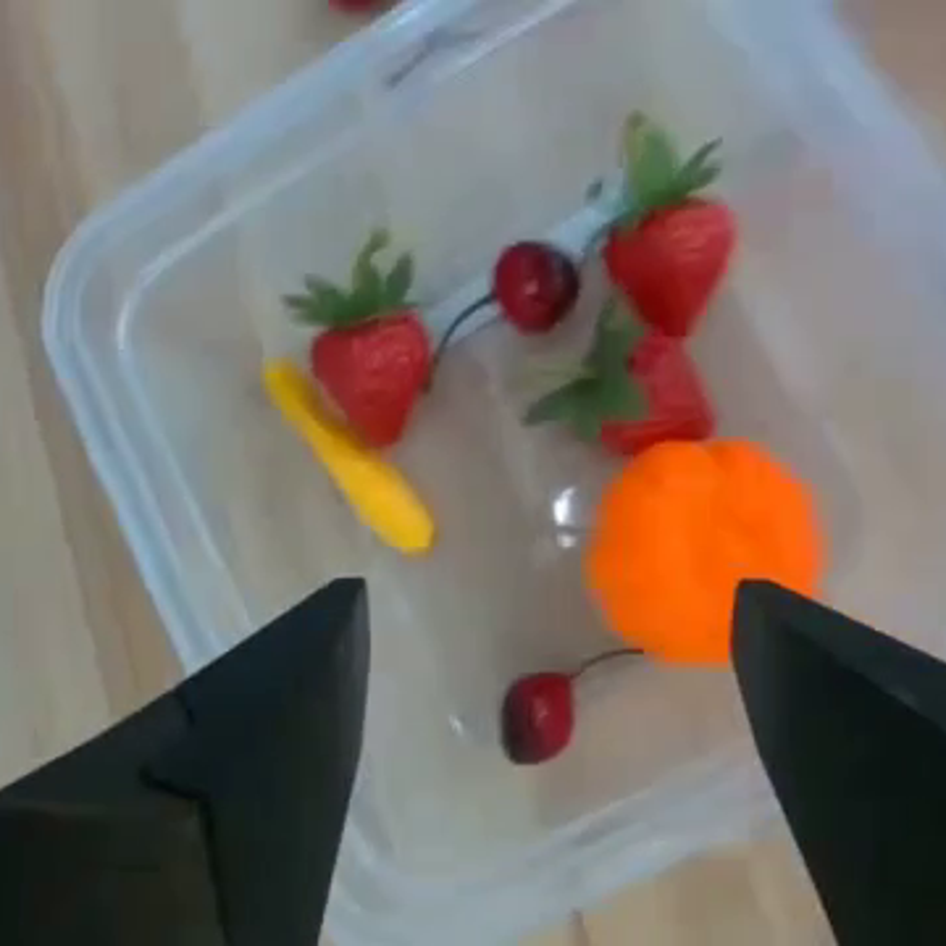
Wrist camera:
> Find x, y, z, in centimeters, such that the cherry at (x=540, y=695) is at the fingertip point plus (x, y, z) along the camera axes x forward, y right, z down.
[9.5, 0.1, 3.5]
